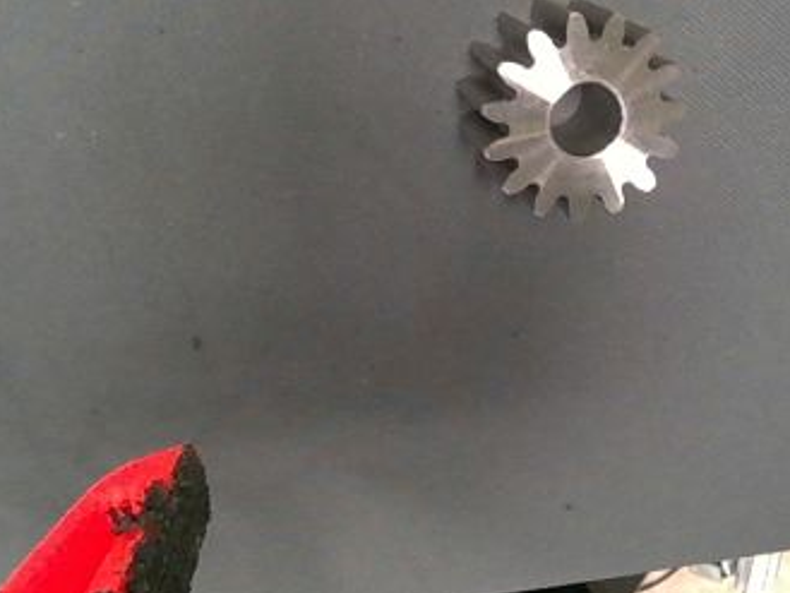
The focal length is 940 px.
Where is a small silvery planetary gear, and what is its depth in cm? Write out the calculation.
Position in the image: (582, 106)
Edges: (484, 115), (670, 99)
Apparent size = sqrt((670 - 484)^2 + (115 - 99)^2) = 187 px
Real size: about 3.8 cm
Distance = focal length * real size / apparent size = 940 * 3.8 / 187 = 19.1 cm
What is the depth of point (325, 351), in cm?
21.6
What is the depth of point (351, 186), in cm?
20.2
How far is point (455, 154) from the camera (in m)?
0.20
